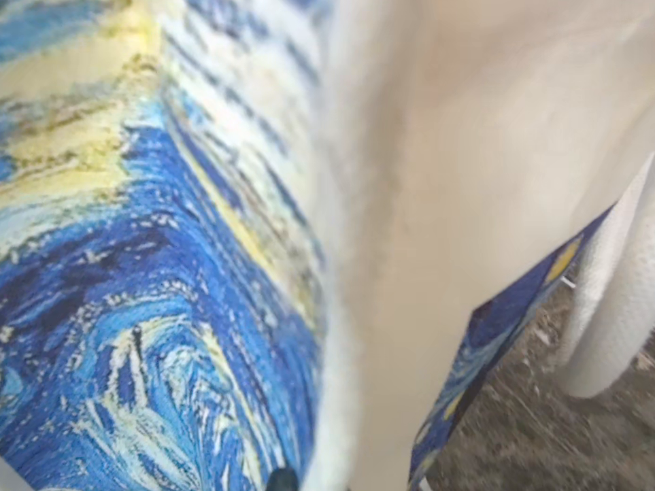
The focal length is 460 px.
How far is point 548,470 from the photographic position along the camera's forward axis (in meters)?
0.318

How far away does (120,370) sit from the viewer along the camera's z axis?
165 millimetres

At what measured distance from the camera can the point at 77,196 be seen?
0.125 metres

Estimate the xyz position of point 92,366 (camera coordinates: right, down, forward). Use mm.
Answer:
(-85, 40, 161)

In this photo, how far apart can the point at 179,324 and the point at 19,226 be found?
5.8 cm

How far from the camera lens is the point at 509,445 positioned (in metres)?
0.324

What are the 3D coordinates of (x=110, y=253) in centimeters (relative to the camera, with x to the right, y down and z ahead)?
(-6.8, 0.2, 14.0)

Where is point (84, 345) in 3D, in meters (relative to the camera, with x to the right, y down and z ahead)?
(-0.085, 0.032, 0.156)

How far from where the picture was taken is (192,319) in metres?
0.156

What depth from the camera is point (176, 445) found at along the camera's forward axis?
0.181 m

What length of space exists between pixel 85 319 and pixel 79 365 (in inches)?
0.80

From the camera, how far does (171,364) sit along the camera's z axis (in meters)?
0.162

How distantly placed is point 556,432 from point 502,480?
0.058m

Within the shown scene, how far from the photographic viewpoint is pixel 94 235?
5.28 inches

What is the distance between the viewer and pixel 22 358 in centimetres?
14.3
